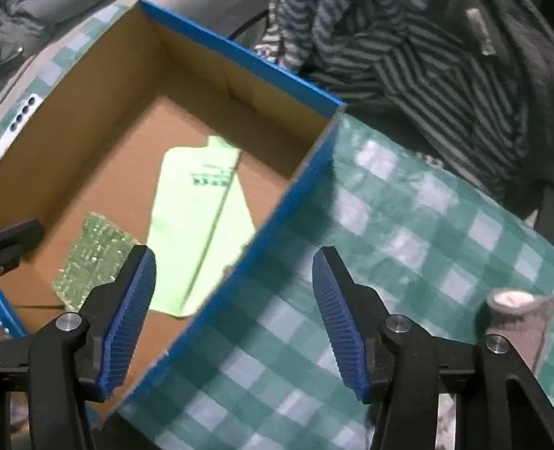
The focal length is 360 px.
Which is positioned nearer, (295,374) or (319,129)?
(319,129)

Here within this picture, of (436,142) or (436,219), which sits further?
(436,142)

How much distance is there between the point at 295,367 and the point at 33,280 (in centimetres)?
28.6

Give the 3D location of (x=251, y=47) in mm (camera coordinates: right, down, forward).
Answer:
(-35, -273, 499)

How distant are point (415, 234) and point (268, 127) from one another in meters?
0.181

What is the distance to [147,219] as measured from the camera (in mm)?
345

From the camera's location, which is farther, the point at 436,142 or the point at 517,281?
the point at 436,142

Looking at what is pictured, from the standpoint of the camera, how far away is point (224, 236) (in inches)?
13.22

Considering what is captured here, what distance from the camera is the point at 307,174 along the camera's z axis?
0.851 ft

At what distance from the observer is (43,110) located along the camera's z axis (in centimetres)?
26.0

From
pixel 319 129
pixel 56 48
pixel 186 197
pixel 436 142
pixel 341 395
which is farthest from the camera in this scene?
pixel 56 48

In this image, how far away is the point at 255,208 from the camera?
1.113 ft

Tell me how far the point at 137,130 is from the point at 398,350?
36.4 centimetres

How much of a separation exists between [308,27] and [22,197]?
0.430 metres

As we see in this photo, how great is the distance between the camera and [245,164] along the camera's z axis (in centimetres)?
34.7

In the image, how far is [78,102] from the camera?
29.4cm

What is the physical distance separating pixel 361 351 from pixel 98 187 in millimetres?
356

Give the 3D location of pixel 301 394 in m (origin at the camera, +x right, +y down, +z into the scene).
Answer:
(0.027, 0.162, 0.310)

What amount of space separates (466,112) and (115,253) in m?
0.504

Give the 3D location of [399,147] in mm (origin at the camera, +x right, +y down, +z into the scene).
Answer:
(127, -75, 343)

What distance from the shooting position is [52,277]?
0.340m

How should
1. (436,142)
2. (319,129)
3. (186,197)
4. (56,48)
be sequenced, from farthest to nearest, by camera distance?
(56,48)
(436,142)
(186,197)
(319,129)

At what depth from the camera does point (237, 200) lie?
0.341 metres
